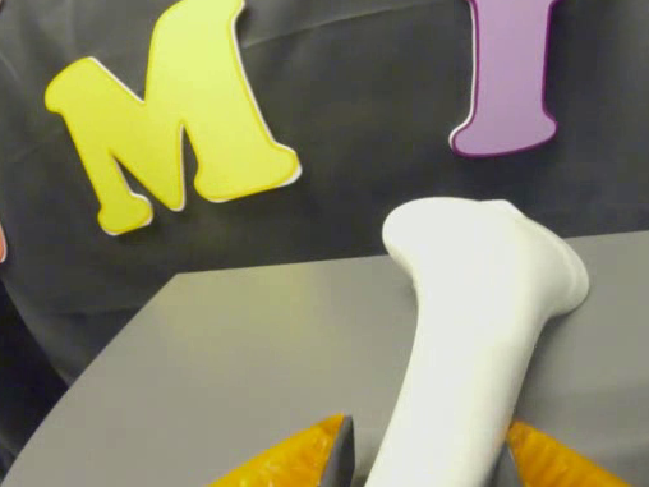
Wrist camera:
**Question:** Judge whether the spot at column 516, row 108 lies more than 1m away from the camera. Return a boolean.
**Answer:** False

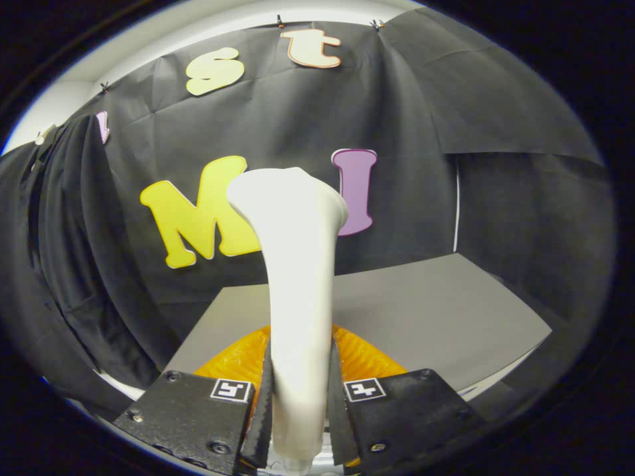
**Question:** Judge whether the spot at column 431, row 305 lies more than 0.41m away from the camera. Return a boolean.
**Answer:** False

